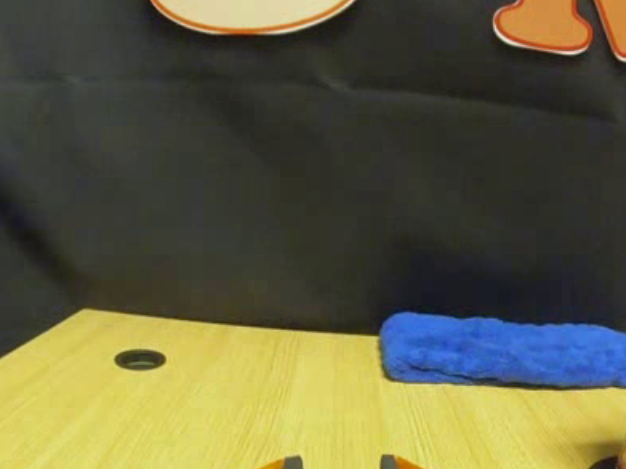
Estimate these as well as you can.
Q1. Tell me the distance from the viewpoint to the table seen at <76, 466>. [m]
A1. about 0.318 m

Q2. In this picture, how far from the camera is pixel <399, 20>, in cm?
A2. about 56.0 cm

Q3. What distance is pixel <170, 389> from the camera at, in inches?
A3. about 19.1 in

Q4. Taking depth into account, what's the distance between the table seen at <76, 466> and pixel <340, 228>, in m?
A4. about 0.435 m

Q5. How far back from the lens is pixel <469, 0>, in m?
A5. about 0.536 m

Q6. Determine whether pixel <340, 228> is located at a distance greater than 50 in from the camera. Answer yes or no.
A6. no

